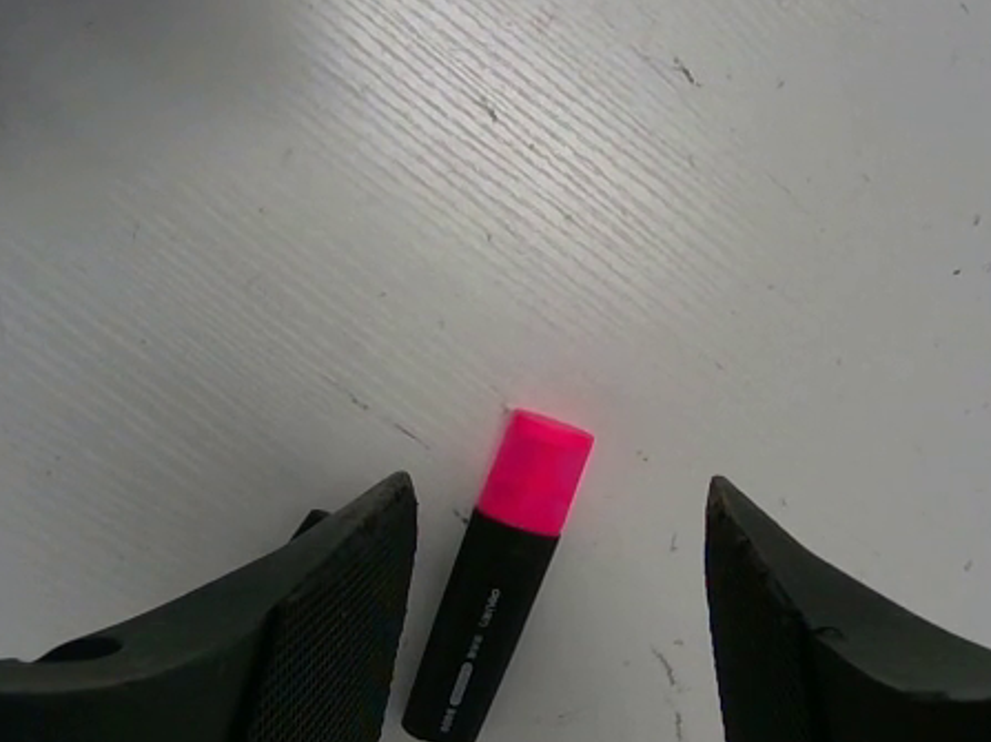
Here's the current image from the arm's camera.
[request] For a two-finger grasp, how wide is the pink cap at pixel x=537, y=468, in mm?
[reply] 25 mm.
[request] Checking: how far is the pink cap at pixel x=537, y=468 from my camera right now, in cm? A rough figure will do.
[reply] 26 cm.
